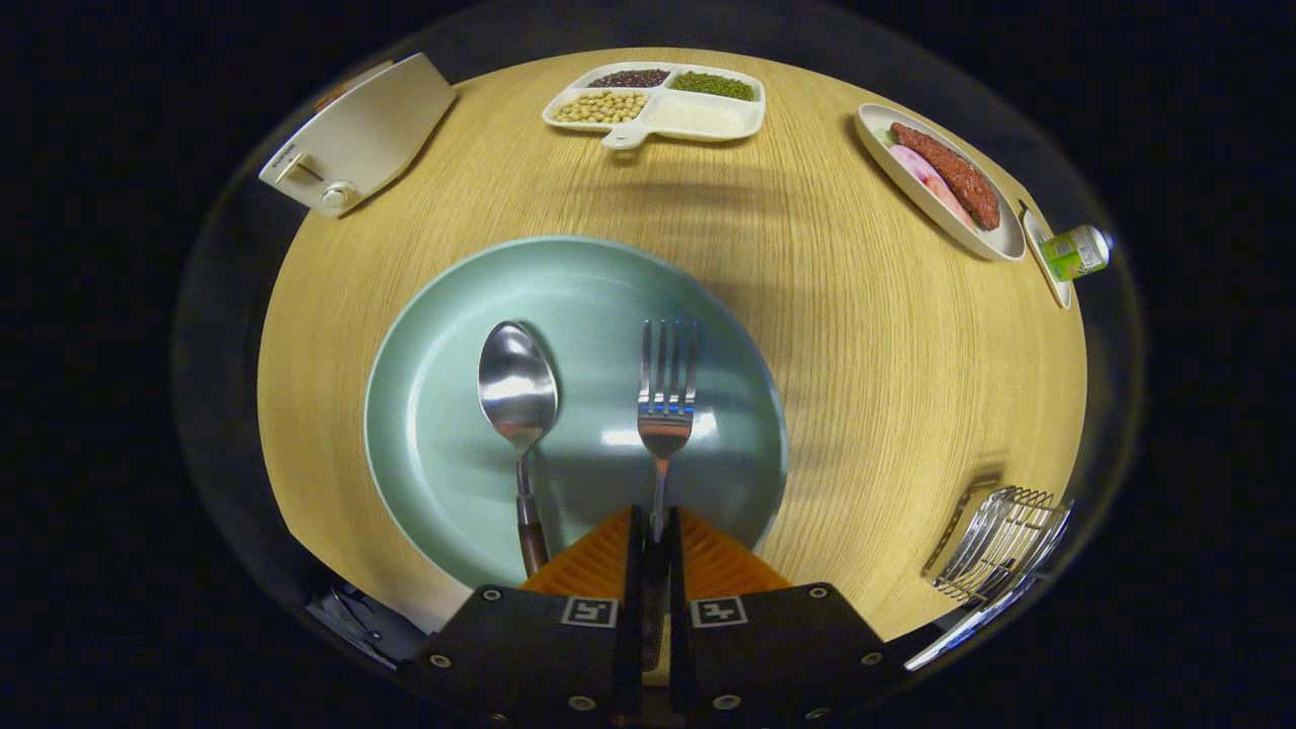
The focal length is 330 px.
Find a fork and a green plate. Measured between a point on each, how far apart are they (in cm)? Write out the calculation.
Fork: at (668, 398), depth ≈ 14.7 cm
Green plate: at (578, 287), depth ≈ 15.2 cm
Difference across the image ≈ 7.4 cm
Depth difference = 15.2 - 14.7 = 0.5 cm
Total distance = sqrt(difference across the image^2 + depth difference^2) = sqrt(7.4^2 + 0.5^2) = 7.4 cm
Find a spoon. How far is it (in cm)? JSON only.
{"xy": [514, 373], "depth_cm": 14.8}
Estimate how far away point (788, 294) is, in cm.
16.5
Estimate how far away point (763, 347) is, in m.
0.16
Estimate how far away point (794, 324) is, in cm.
16.4
